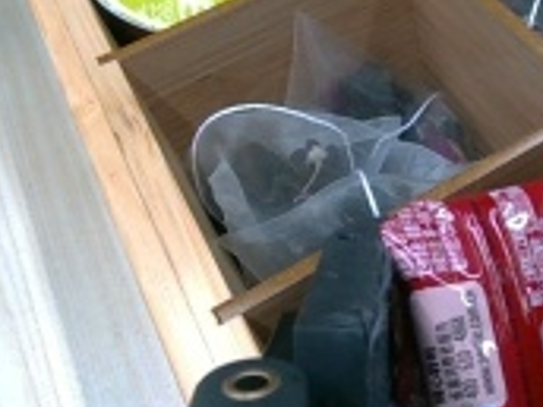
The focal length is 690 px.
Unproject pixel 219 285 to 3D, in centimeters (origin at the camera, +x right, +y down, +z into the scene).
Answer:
(-0.7, 1.3, 10.8)

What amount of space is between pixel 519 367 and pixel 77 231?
0.17m

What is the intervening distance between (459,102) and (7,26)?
8.62 inches

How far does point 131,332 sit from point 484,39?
125 mm

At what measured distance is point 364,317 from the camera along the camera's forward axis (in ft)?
0.22

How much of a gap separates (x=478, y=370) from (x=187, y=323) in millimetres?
44

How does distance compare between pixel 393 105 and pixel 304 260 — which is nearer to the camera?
pixel 304 260

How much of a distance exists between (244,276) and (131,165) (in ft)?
0.09

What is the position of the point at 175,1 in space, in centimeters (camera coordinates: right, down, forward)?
(-2.2, -4.9, 17.6)

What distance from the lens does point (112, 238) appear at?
0.735ft

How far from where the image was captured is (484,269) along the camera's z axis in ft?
0.25

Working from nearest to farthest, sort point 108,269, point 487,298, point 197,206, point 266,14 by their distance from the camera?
point 487,298
point 197,206
point 266,14
point 108,269

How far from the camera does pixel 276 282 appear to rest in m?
0.10

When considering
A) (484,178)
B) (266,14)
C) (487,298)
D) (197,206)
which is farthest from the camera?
(266,14)

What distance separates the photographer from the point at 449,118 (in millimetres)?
161

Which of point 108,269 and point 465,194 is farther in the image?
point 108,269

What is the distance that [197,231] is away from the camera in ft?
0.38

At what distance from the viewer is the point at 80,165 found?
0.814 feet

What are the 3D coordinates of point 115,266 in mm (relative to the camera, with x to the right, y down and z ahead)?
(-44, 19, 217)

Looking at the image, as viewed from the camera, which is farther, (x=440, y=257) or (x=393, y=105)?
(x=393, y=105)

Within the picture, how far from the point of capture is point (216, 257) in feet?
0.38

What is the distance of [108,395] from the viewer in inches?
7.50
